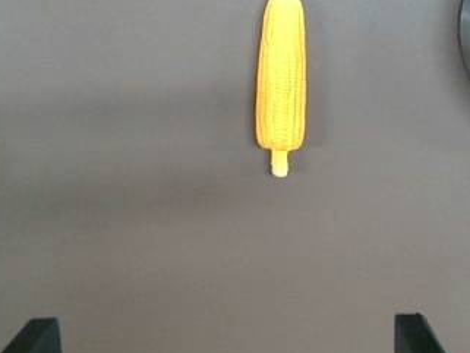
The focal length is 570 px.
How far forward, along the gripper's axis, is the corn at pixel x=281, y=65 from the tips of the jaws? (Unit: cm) 40 centimetres
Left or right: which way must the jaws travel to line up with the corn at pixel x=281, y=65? right
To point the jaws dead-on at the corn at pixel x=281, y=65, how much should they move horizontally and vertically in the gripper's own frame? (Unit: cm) 3 centimetres to the right; 7 centimetres up
